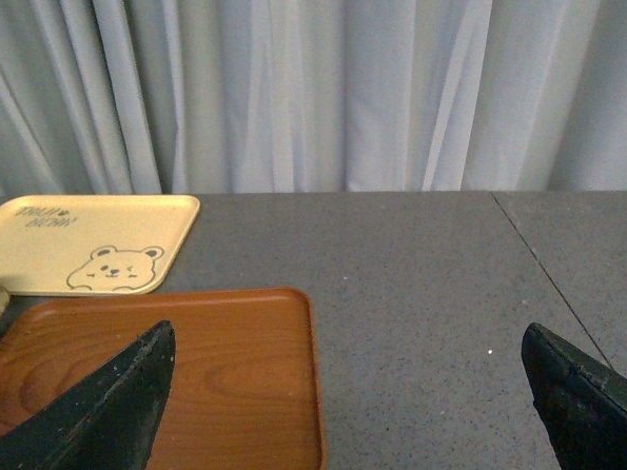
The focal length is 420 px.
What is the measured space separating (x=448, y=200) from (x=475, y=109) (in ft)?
0.473

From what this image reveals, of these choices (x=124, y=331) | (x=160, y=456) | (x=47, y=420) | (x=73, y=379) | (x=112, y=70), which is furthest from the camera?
(x=112, y=70)

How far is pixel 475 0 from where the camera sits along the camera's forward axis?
1.639ft

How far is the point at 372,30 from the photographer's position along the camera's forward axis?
533 mm

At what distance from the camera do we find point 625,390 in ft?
0.242

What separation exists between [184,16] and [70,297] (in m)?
0.382

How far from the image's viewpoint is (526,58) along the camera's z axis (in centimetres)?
55.2

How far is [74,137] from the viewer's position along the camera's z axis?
25.60 inches

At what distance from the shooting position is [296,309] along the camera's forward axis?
18.00 inches

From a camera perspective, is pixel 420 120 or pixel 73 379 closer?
pixel 73 379

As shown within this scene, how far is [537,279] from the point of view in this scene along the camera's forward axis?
49.8 centimetres

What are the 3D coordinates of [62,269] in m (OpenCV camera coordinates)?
(-0.317, 0.043, 0.526)

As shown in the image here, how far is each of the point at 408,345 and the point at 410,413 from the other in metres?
0.077

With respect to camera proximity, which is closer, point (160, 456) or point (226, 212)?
point (160, 456)

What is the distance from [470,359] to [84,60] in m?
0.611

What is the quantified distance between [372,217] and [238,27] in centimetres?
31.6

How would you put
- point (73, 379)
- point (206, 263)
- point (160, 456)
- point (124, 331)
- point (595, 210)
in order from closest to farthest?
point (160, 456) < point (73, 379) < point (124, 331) < point (206, 263) < point (595, 210)

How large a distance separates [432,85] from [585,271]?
1.012 ft

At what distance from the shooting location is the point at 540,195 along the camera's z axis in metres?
0.681

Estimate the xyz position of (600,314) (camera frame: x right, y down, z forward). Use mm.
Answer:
(309, 86, 447)

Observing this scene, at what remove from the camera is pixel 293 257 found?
1.781 feet

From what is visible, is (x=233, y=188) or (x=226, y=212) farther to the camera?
(x=233, y=188)

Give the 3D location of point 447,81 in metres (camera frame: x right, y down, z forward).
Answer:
(0.179, -0.205, 0.561)
